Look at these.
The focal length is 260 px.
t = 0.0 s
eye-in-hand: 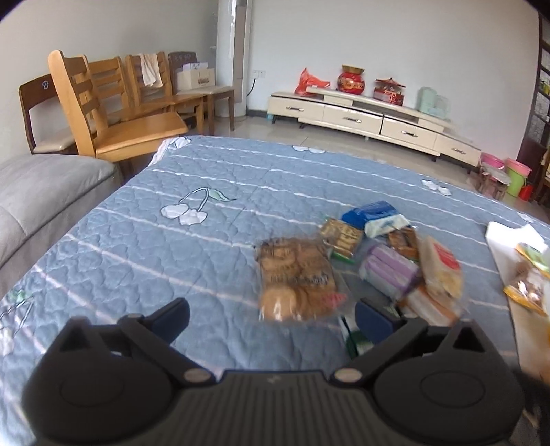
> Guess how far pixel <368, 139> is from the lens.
91.0 inches
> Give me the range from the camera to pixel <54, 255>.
8.7 inches
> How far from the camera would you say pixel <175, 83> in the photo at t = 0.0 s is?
66.5 inches
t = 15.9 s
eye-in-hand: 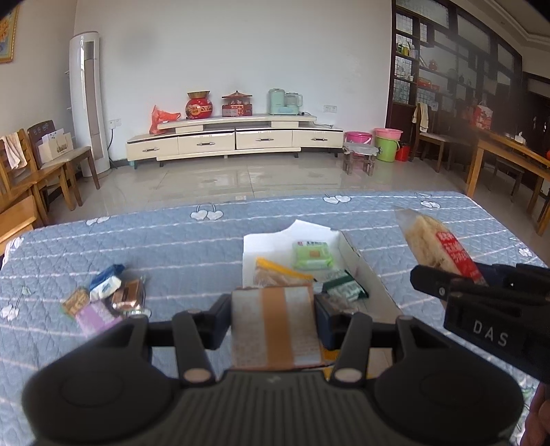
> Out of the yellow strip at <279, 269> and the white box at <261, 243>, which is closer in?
the yellow strip
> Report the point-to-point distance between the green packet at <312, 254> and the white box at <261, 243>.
3.3 inches
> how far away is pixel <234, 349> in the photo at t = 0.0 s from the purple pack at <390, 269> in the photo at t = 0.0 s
5.8 inches
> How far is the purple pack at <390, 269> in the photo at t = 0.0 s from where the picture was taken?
8.4 inches
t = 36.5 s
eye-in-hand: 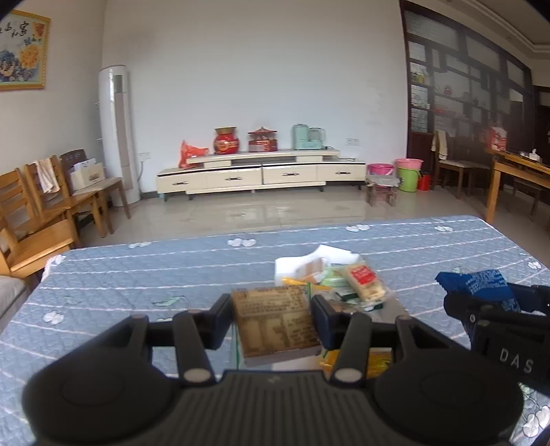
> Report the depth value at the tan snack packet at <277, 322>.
5.0 inches
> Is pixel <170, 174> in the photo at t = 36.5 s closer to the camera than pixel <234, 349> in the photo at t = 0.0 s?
no
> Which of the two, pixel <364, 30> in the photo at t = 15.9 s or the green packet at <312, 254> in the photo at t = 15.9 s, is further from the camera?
pixel <364, 30> in the photo at t = 15.9 s
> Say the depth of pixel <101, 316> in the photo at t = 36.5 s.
13.9 inches
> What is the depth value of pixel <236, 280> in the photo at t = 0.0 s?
8.8 inches
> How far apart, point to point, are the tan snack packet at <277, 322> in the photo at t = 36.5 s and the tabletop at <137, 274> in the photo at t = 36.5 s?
17.4 inches
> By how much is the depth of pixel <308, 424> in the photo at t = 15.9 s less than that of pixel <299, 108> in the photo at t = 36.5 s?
93.3 inches
